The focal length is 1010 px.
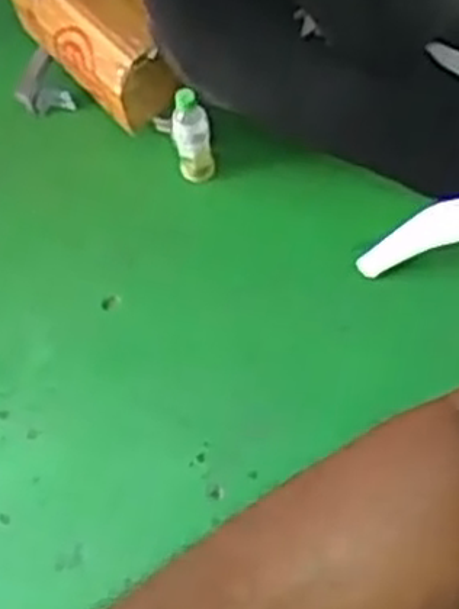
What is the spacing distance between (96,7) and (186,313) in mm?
523

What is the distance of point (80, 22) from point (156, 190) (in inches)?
11.63

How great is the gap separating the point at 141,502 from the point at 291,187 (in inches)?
23.04

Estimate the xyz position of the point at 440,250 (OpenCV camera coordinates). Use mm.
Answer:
(338, -87, 1621)

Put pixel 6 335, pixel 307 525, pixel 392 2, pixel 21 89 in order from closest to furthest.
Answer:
pixel 307 525, pixel 392 2, pixel 6 335, pixel 21 89

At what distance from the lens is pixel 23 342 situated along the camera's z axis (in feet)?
5.395

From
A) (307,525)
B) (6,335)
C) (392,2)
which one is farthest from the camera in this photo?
(6,335)

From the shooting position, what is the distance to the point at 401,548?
38.8cm

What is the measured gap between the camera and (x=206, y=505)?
1502 mm

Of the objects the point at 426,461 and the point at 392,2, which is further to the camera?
the point at 392,2

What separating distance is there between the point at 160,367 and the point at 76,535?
0.298 metres

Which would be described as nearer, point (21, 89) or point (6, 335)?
point (6, 335)

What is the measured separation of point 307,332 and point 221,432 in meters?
0.230

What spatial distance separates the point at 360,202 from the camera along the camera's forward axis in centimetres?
168.7

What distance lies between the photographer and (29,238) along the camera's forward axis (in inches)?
66.60

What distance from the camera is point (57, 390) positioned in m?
1.612

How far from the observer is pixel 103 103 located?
179.2cm

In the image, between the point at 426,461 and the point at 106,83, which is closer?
the point at 426,461

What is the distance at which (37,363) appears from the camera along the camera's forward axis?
163.3cm

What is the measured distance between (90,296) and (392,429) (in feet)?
4.217

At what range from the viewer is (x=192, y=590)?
374 mm

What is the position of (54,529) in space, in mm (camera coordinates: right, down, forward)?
(-261, 338, 1517)

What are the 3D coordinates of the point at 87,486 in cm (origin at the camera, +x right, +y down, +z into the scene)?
(-21.4, 27.6, 153.7)
